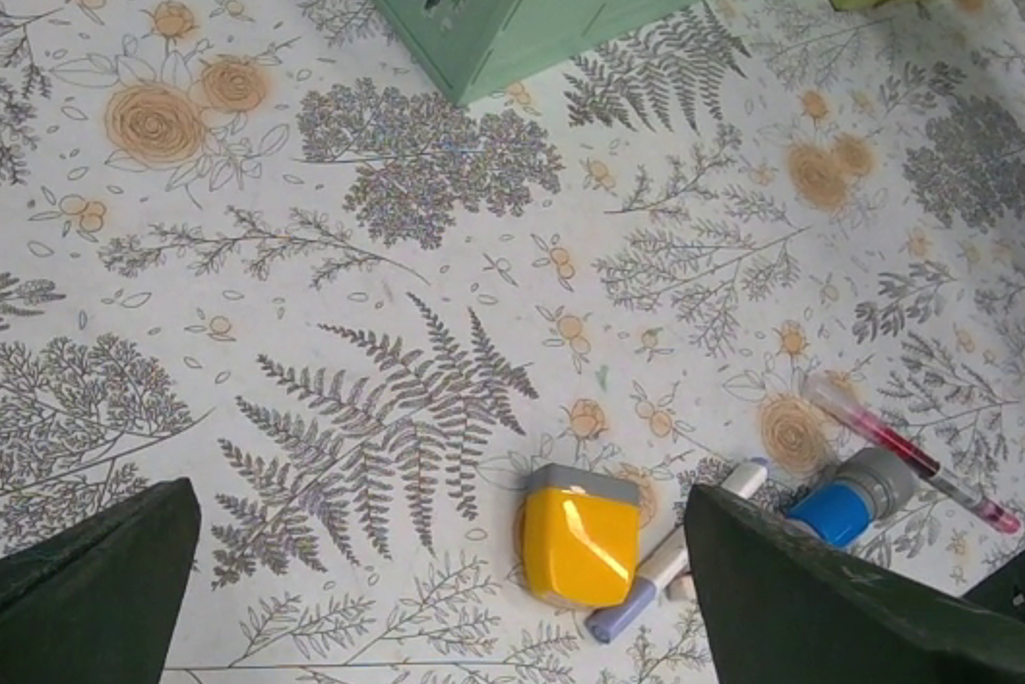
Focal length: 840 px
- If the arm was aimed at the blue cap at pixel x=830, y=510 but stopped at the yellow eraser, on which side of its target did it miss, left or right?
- left
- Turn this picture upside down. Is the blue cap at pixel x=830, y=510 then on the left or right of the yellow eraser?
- left
